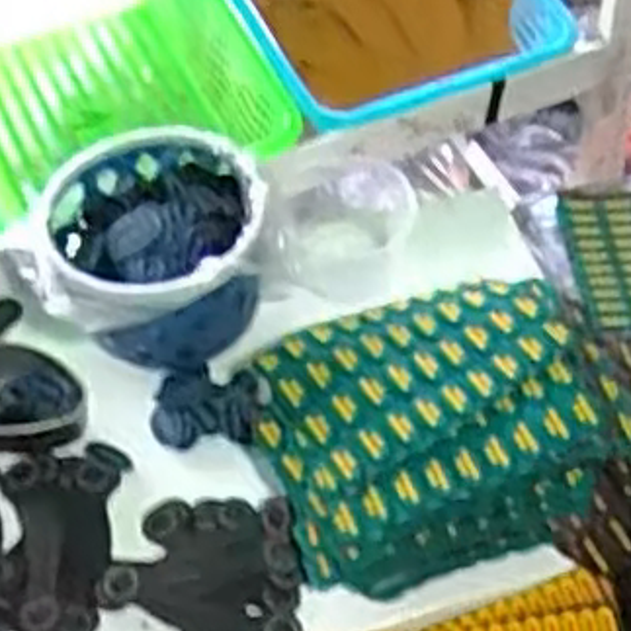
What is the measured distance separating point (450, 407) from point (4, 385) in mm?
362

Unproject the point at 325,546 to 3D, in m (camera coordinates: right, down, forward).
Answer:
(0.007, 0.155, 0.823)

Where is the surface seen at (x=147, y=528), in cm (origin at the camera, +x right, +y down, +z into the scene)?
(-12.2, 15.6, 90.5)

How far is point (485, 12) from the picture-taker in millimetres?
1281

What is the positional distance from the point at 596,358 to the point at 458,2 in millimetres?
546

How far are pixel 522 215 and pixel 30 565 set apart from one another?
498 millimetres

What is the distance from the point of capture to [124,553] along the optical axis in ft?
2.94

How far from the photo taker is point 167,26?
1.32m

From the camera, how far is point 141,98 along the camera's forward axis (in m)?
1.36

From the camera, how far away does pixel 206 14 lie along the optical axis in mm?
1272

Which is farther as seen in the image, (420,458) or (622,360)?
(622,360)

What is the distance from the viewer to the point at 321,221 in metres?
1.07

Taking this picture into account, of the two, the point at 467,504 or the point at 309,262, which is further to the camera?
the point at 309,262

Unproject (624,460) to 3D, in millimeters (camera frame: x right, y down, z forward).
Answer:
(213, 100, 828)

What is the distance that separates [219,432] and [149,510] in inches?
3.16

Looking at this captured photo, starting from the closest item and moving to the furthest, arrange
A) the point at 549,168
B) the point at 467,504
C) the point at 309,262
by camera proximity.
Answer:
the point at 467,504, the point at 309,262, the point at 549,168

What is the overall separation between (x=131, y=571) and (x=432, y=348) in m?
0.26

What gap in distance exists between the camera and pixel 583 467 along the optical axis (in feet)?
2.67

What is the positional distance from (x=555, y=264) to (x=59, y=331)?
42.4 cm

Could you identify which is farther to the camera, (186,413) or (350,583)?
(186,413)

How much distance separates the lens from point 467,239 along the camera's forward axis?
3.493 feet

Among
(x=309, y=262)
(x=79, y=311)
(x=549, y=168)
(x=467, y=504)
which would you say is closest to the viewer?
(x=467, y=504)

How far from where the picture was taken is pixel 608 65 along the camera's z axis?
1167 millimetres
